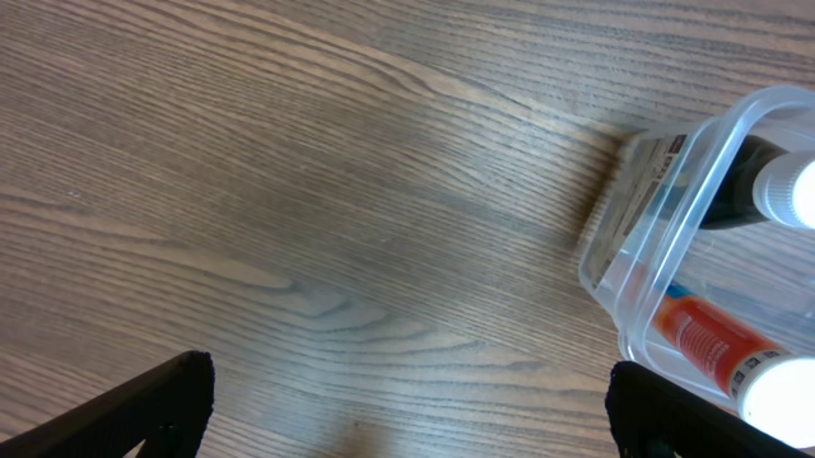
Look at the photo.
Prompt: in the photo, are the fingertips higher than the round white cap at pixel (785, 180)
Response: Nope.

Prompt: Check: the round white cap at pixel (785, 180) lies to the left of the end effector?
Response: Nope

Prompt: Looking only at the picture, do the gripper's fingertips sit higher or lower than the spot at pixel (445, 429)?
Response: In the picture, the gripper's fingertips appear higher than the spot at pixel (445, 429).

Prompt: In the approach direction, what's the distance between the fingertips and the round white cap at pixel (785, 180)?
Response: The round white cap at pixel (785, 180) is 0.077 meters ahead.

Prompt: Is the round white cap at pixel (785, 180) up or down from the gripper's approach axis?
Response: In the gripper's own frame, pointing straight at the round white cap at pixel (785, 180) requires the gripper to move up.

